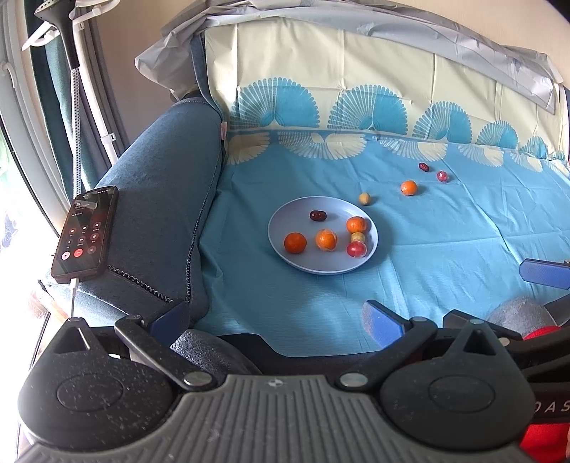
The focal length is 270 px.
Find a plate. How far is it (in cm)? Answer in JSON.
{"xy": [291, 217], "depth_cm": 50.7}
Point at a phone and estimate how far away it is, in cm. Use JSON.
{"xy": [82, 249], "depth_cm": 24.7}
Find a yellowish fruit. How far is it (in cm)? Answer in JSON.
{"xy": [365, 198], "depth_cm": 54.6}
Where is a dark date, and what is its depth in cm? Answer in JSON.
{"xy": [317, 216], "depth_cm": 50.2}
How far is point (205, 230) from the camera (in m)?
0.488
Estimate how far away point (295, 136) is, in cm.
75.6
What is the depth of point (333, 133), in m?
0.755
